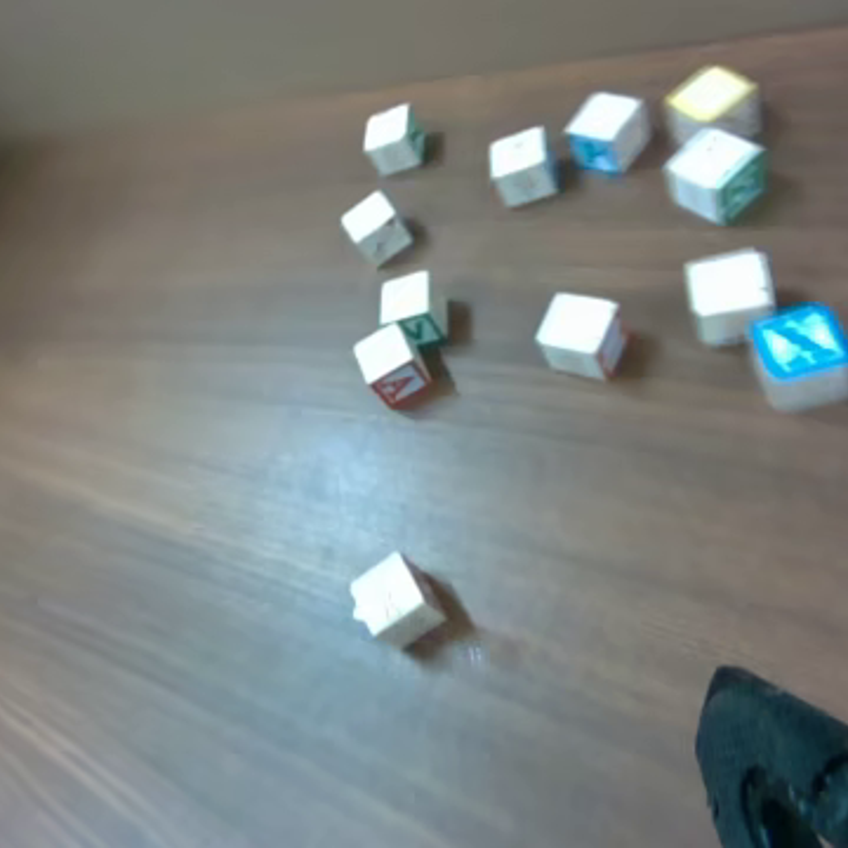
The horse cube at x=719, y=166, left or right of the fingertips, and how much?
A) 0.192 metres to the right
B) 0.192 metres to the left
A) 0.192 metres to the right
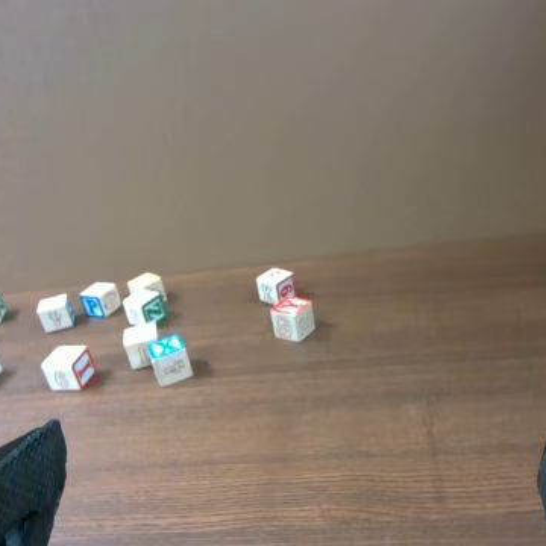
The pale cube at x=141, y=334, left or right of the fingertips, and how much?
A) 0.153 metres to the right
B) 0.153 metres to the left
B) 0.153 metres to the left
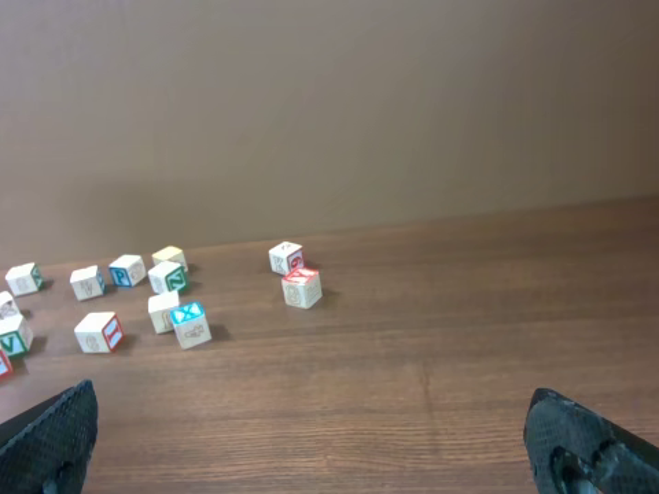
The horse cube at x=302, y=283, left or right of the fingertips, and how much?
0.011 metres to the left
